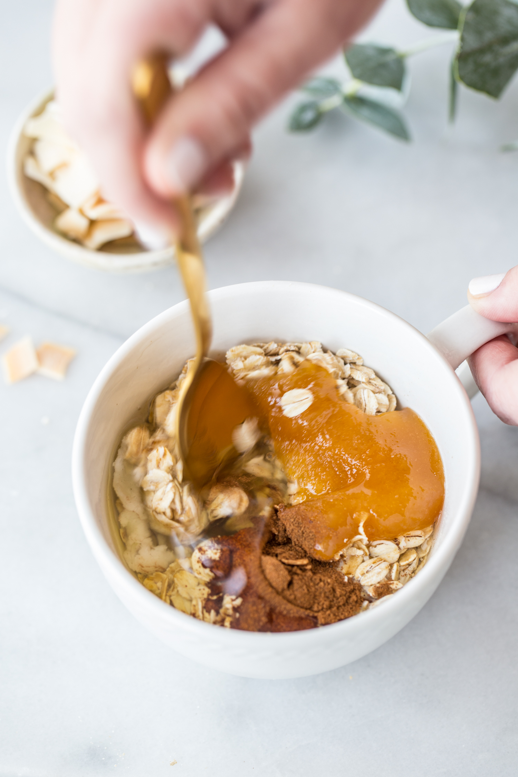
Q1. Judging by the image, how wide do you think the cinnamon mound is? Answer in m. Just the number.
A1. 0.040

Q2. Checking: how far is the cinnamon mound from my camera right now? Answer in m. Just the number.
A2. 0.220

Q3. distance the green leaf seen at (376, 116) and the cinnamon mound seen at (278, 581)
Answer in m. Just the number.
A3. 0.197

Q4. Can you tell how far the green leaf seen at (376, 116) is from the camera? Answer in m. Just the number.
A4. 0.336

